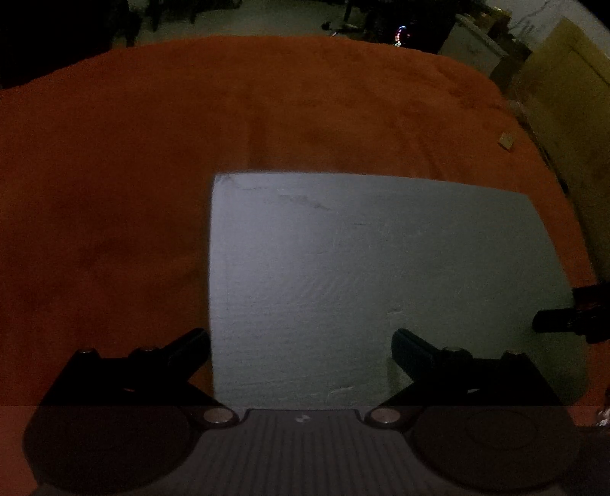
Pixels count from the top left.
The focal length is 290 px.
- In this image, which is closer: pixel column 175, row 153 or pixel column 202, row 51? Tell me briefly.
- Closer: pixel column 175, row 153
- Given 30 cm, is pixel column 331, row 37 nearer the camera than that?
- No
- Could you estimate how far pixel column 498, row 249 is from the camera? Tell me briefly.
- About 20.5 cm.
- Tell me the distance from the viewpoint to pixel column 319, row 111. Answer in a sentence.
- Pixel column 319, row 111 sits about 46.3 cm away.
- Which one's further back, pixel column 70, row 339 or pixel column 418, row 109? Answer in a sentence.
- The farther one is pixel column 418, row 109.
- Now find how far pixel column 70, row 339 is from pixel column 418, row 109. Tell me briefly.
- 74.5 cm
